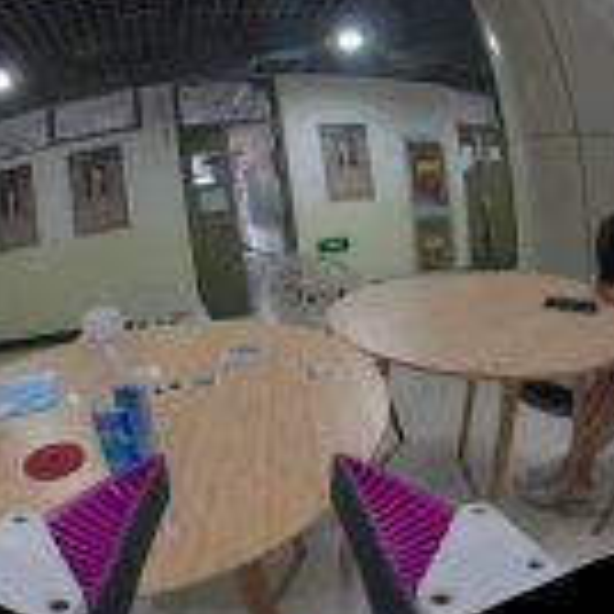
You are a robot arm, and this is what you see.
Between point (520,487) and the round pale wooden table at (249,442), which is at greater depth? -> point (520,487)
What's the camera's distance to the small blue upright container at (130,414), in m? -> approximately 0.31 metres
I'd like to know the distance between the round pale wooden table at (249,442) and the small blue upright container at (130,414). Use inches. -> approximately 8 inches
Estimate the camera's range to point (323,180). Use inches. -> approximately 177 inches
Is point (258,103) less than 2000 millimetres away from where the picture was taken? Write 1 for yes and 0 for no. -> 0
